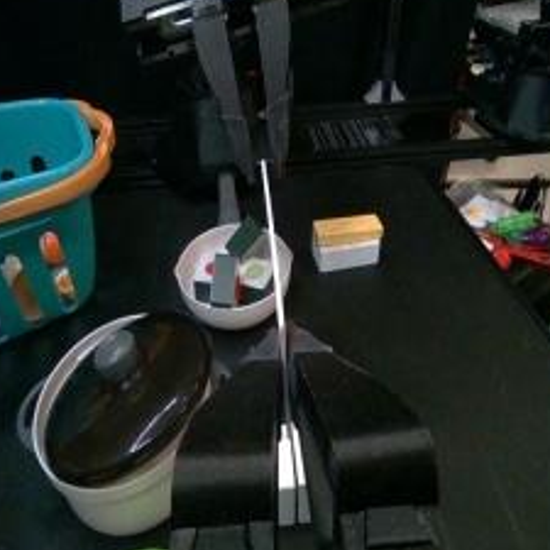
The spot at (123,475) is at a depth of 22.3 cm.
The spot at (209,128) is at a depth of 51.2 cm.
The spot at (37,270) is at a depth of 33.4 cm.
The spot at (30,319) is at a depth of 35.9 cm.
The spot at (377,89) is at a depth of 70.5 cm.
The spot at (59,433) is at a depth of 24.1 cm.
